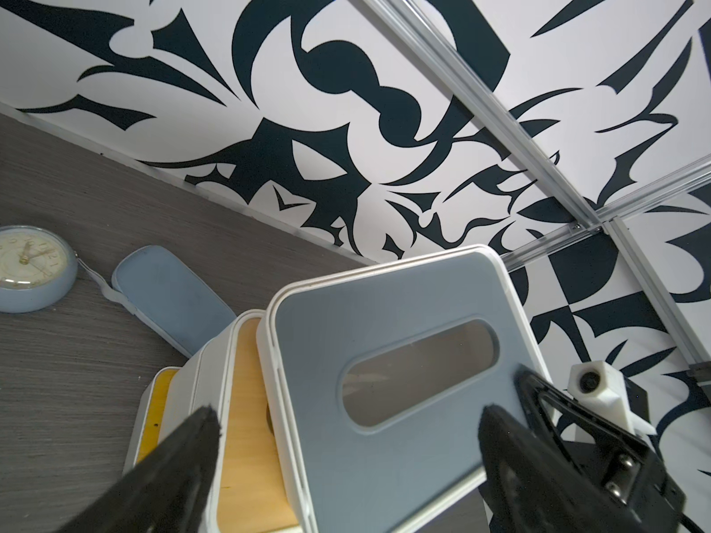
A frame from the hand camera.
**Question:** Is the surface at (305, 223) set back farther from the camera than the surface at (585, 450)?
**Answer:** yes

**Question:** Depth to the surface at (587, 81), please. No need to be exact.
**Answer:** Approximately 451mm.

**Question:** What distance separates the surface at (493, 157) from the camera? No need to be exact.
**Answer:** About 568mm from the camera.

